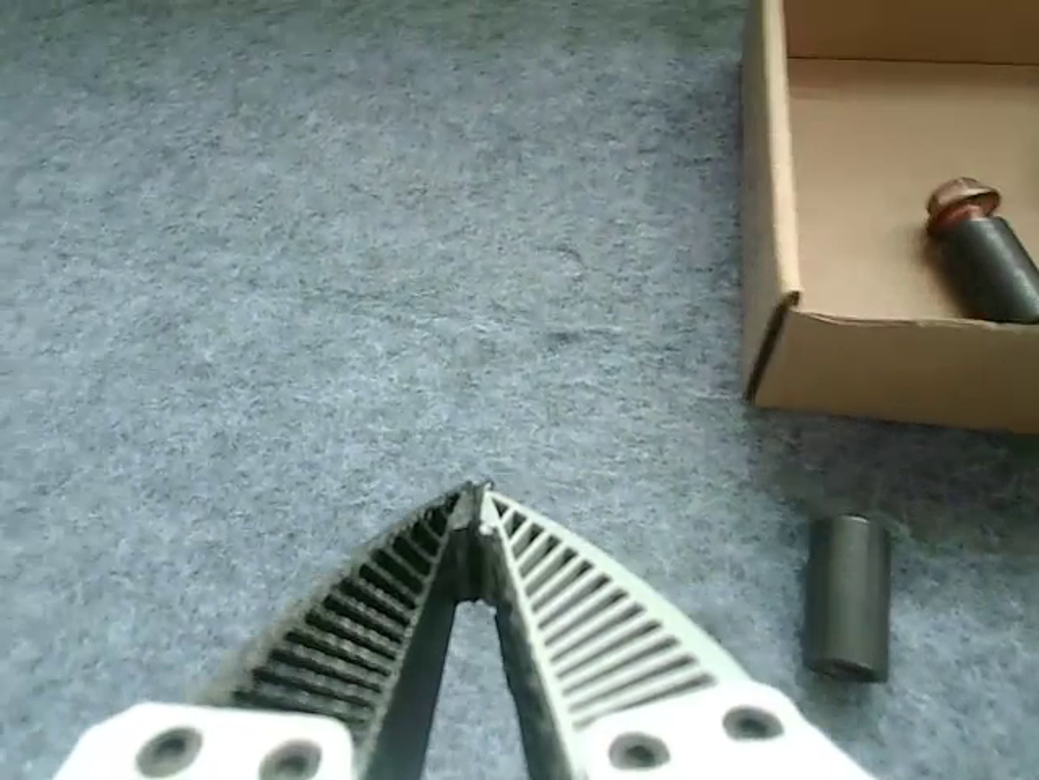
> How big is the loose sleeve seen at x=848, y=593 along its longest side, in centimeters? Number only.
3.7
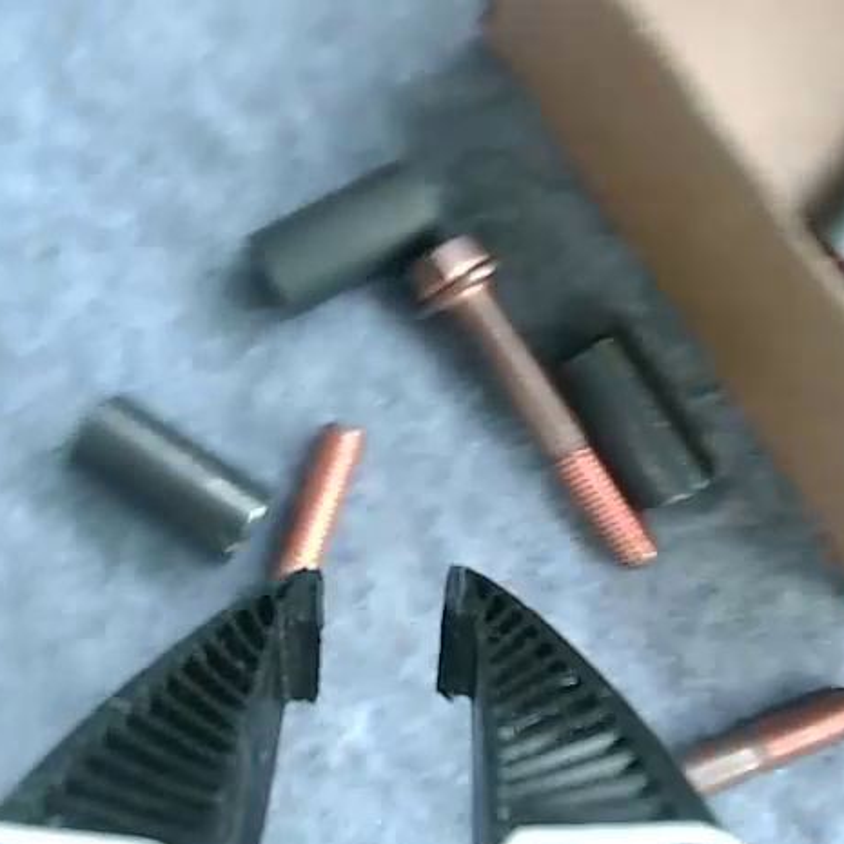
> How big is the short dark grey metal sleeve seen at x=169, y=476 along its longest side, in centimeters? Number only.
3.5
